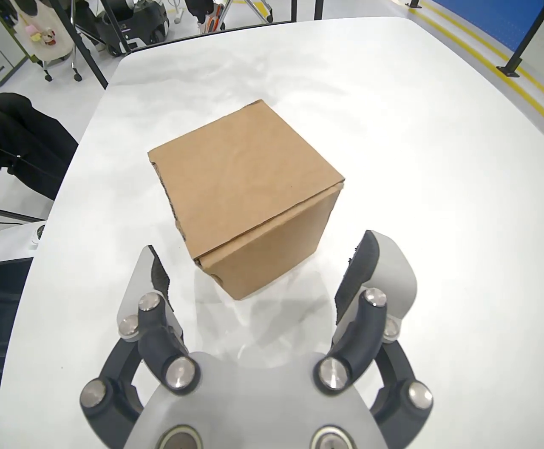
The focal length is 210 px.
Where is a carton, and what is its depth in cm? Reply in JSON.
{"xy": [247, 199], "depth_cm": 10.2}
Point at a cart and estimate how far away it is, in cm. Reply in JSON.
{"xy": [136, 21], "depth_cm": 147.5}
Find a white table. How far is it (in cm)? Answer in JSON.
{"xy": [426, 128], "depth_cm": 22.9}
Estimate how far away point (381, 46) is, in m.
0.329
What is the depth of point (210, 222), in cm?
9.6
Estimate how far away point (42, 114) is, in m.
0.688
